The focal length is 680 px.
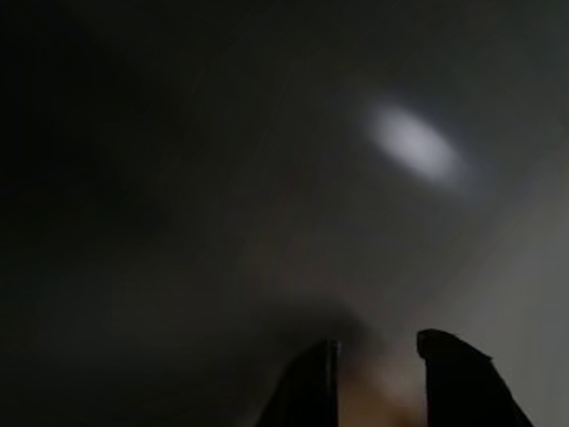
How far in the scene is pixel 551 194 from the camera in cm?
82.2

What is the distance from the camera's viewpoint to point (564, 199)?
2.691 feet

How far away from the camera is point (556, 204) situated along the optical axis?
81.9cm

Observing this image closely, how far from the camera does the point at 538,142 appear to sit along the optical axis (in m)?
0.760

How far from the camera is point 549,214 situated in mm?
819
